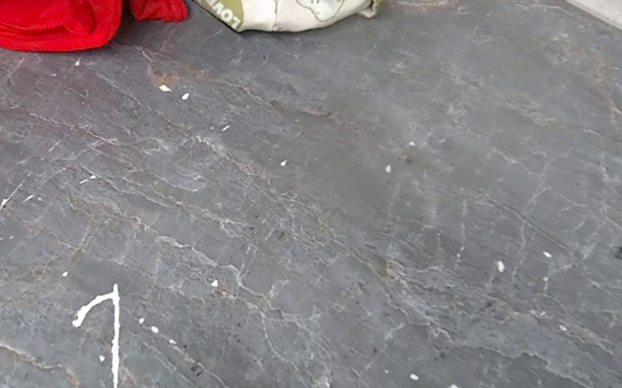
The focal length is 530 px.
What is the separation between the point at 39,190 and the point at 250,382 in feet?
0.47

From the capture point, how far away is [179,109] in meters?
0.30

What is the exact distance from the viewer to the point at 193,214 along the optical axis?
0.27 metres

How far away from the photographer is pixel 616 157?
0.34 meters

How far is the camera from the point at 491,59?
0.37m

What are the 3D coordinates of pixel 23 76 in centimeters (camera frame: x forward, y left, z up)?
(29.9, 17.5, 6.7)

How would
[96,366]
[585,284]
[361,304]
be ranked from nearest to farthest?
[96,366] → [361,304] → [585,284]

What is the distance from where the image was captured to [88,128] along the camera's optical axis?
0.934 feet

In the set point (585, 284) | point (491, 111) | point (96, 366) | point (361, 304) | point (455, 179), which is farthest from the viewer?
point (491, 111)

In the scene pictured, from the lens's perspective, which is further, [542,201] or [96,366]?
[542,201]

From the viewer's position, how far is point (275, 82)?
32.8cm

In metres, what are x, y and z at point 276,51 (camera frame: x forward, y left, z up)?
(0.345, 0.025, 0.085)

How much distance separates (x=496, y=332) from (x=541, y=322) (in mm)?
23

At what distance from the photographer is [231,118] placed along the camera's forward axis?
1.003 feet

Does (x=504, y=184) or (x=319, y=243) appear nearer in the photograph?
(x=319, y=243)

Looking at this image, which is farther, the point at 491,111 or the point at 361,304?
the point at 491,111

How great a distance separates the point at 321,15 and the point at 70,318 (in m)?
0.23

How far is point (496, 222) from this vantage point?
0.29 metres

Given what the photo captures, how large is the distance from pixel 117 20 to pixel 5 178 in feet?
0.35

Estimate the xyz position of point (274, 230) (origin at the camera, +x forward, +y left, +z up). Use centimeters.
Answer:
(26.8, 2.1, -1.8)

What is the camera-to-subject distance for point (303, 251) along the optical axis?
10.38 inches

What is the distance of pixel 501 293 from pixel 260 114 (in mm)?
154
